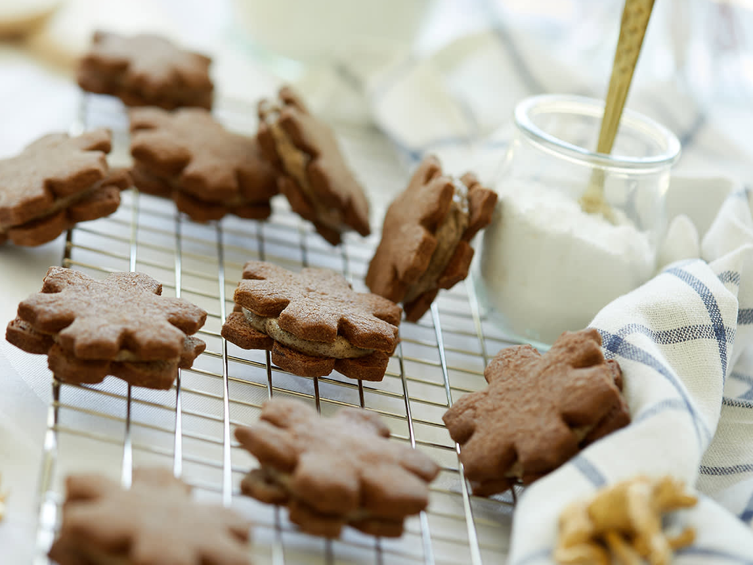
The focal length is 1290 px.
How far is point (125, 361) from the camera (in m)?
0.436
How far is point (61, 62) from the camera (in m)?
0.680
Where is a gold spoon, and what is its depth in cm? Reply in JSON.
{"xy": [620, 83], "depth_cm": 49.7}
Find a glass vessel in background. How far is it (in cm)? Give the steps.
Pixel: (554, 225)
Edge pixels: (520, 338), (625, 111)
Apparent size = √((625 − 520)² + (338 − 111)²) = 250 px
Physical size ≈ 9.6 cm
Distance from the camera = focal length × physical size / apparent size = 1290 × 9.6 / 250 = 49.5 cm
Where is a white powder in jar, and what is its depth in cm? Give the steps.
Pixel: (557, 261)
Edge pixels: (480, 255), (652, 271)
Apparent size = √((652 − 480)² + (271 − 255)²) = 173 px
Physical size ≈ 6.6 cm
Distance from the camera = focal length × physical size / apparent size = 1290 × 6.6 / 173 = 49.2 cm
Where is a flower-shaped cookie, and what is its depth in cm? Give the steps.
Pixel: (109, 328)
Edge pixels: (10, 322), (203, 343)
Apparent size = √((203 − 10)² + (343 − 322)²) = 194 px
Physical size ≈ 6.6 cm
Distance from the camera = focal length × physical size / apparent size = 1290 × 6.6 / 194 = 43.9 cm
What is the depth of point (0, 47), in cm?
69.3
